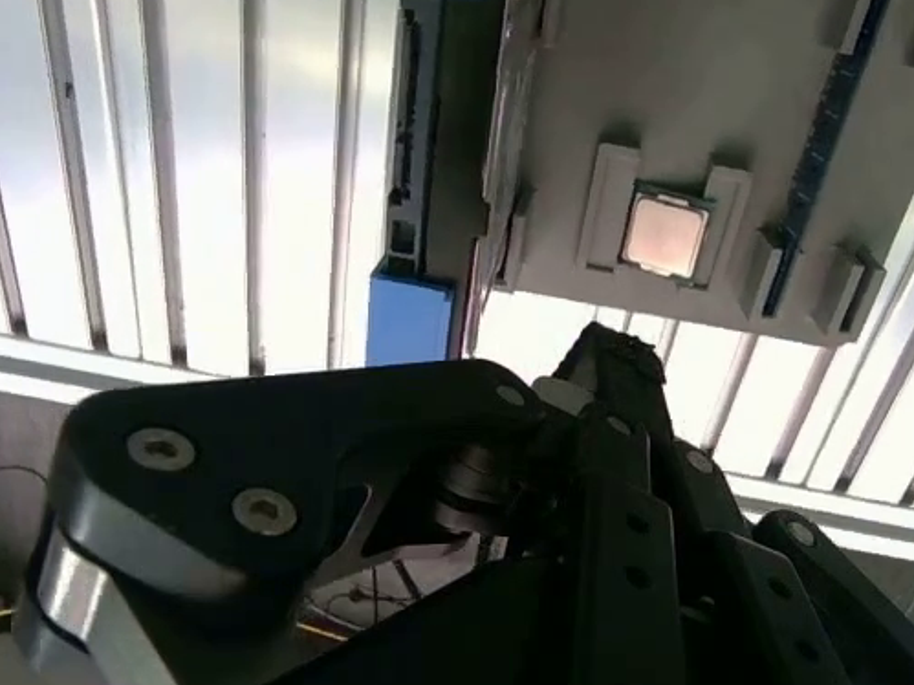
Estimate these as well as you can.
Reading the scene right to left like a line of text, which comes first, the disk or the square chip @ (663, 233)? the square chip
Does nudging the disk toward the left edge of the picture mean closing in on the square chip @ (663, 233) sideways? no
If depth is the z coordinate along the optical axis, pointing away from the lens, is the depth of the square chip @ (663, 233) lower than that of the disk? no
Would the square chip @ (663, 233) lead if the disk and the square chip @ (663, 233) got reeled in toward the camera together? no
